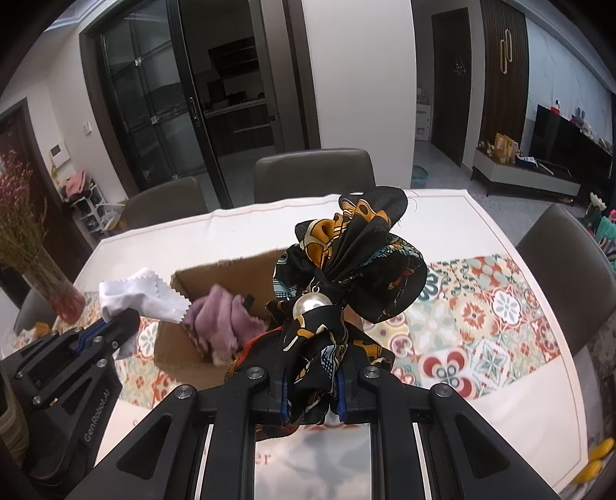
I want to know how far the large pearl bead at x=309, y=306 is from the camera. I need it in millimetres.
around 96 millimetres
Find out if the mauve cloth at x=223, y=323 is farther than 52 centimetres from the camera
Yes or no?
no
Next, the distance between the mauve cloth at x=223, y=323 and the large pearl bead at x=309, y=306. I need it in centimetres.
around 24.1 centimetres
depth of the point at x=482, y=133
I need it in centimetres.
around 170.2 centimetres
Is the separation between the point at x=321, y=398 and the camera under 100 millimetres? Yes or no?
yes
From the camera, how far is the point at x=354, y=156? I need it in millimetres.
around 656 millimetres
